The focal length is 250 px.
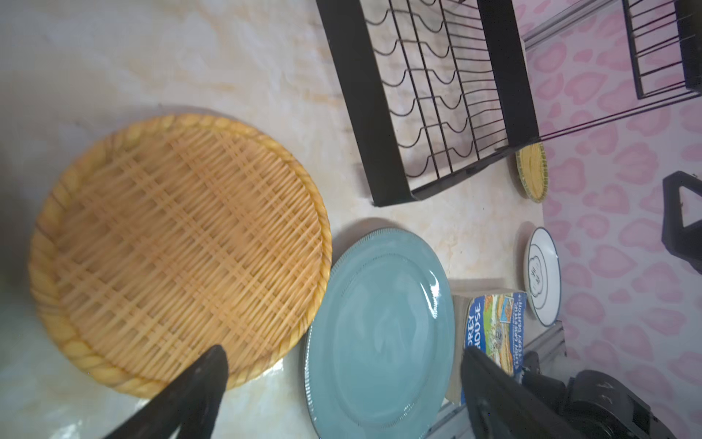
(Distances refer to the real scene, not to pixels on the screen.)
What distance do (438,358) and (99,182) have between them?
0.363 m

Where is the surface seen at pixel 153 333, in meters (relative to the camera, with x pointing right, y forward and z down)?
(-0.116, 0.152, 0.066)

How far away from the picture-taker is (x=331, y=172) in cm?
25.8

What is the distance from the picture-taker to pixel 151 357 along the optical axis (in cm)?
14.8

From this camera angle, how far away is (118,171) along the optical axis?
0.484 ft

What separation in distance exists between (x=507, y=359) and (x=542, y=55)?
0.768 metres

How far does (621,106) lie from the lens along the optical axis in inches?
22.52

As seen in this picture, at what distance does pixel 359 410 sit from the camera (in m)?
0.240

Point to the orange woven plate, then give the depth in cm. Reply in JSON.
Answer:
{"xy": [178, 247], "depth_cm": 16.7}

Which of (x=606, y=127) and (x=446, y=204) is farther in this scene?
(x=606, y=127)

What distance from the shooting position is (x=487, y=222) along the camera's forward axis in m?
0.449

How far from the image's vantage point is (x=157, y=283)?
0.158 m

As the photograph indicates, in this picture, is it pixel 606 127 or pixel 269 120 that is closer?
pixel 269 120

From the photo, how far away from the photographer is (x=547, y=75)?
2.236 ft

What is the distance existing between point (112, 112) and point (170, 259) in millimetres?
98

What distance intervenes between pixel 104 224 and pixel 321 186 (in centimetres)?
16.3

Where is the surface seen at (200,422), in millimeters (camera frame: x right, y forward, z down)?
(-45, 79, 62)

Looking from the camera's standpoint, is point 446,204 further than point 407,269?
Yes
